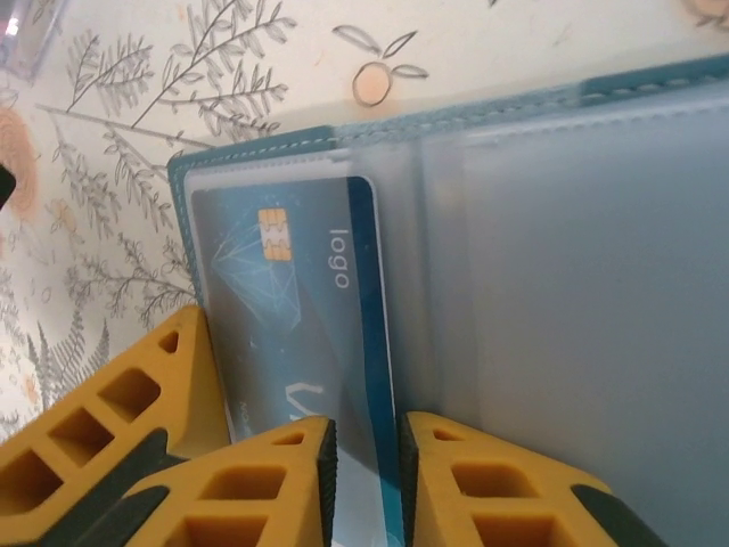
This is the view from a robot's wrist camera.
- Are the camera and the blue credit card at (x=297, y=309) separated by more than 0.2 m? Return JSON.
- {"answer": false}
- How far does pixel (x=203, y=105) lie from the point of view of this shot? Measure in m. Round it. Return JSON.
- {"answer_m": 0.11}
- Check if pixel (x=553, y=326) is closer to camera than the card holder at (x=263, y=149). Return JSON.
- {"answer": true}
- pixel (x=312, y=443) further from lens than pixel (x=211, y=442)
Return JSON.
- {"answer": false}
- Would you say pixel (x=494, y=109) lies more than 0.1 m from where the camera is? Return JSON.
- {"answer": false}
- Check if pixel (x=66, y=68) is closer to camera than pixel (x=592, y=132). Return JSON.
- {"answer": false}
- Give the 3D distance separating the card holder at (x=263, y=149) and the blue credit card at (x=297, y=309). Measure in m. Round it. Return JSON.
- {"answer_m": 0.04}
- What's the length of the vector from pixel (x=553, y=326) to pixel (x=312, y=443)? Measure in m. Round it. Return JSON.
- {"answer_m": 0.04}
